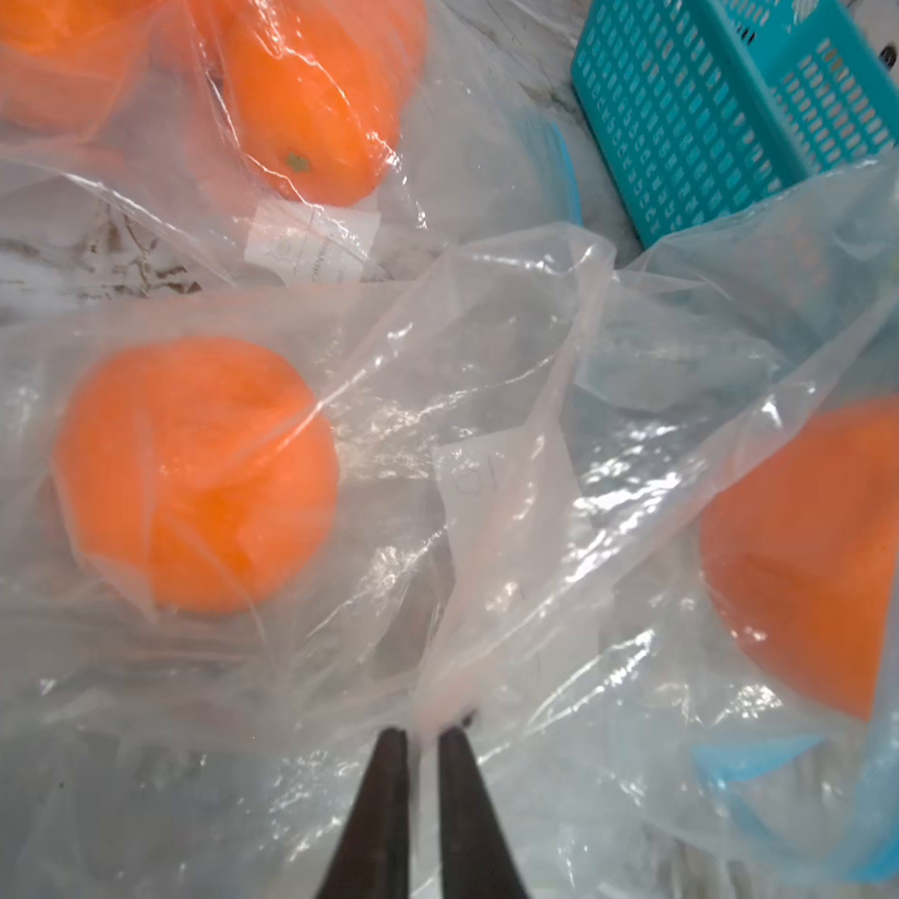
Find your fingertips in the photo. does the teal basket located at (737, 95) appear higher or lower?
higher
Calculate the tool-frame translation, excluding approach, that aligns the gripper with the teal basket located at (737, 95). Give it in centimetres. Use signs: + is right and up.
[16.5, 13.3]
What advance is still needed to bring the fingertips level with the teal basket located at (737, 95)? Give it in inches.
10.2
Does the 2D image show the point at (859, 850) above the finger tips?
no
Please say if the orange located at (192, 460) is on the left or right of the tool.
left
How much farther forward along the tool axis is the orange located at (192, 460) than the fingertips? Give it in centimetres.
5.8
